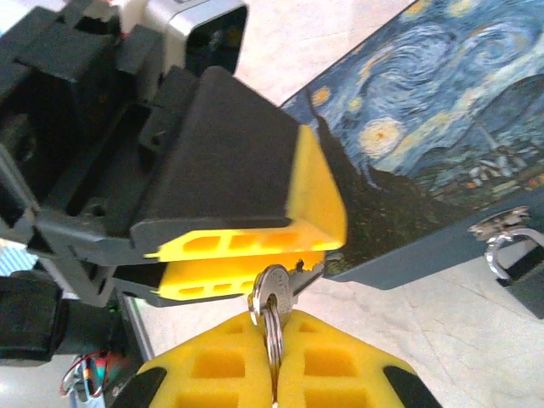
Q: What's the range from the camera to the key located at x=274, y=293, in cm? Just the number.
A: 8.4
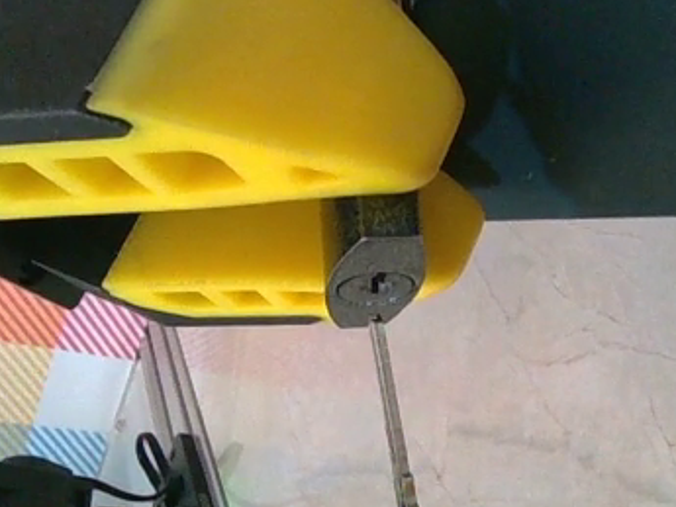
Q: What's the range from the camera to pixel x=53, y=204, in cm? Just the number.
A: 10.5
